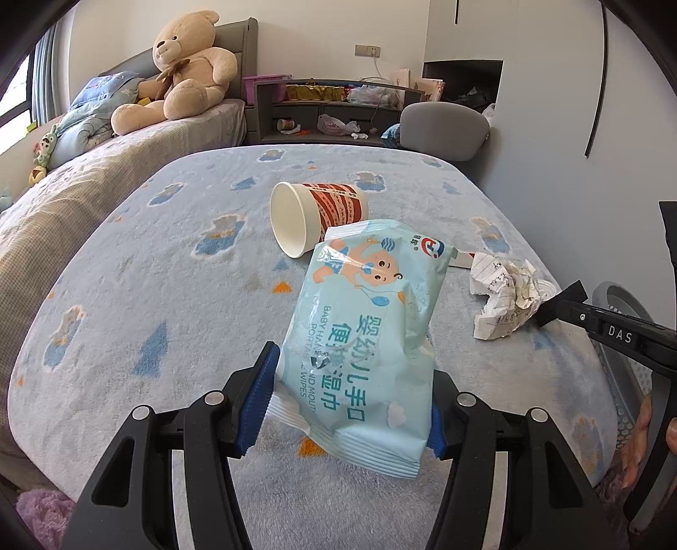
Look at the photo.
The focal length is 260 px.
Q: Which is nearer to us in this shot, point (126, 332) or point (252, 78)?
A: Point (126, 332)
Q: Which is nearer to us in this shot, point (404, 310) or point (360, 73)?
A: Point (404, 310)
Q: Which is nearer to us in this shot, point (279, 192) or point (248, 384)?
A: Point (248, 384)
Q: In this picture, how far from the camera is point (521, 177)? No need to be exact. Spell it out.
A: Sixty-four centimetres
